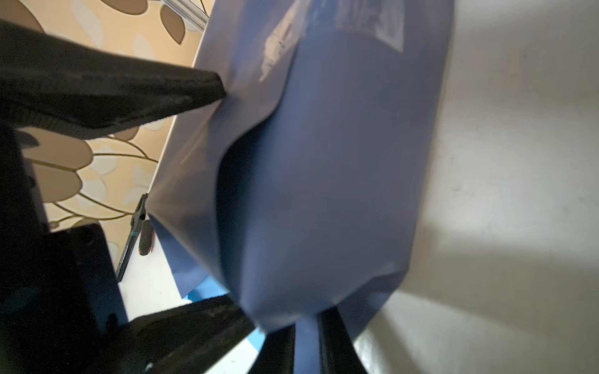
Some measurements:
The difference in camera distance, the spot at x=135, y=248 minus the spot at x=519, y=311, is 38.1 cm.
The estimated depth of the spot at x=527, y=112 from the camera is 7.4 cm.
From the look of it, the spot at x=377, y=299 is 9.5 cm from the camera.
From the look of it, the spot at x=466, y=106 is 8.6 cm from the camera.
The distance separating the spot at x=466, y=106 and the spot at x=461, y=165 is roughly 2.3 cm.
Seen from the camera, the spot at x=461, y=165 lies at a depth of 8.2 cm.
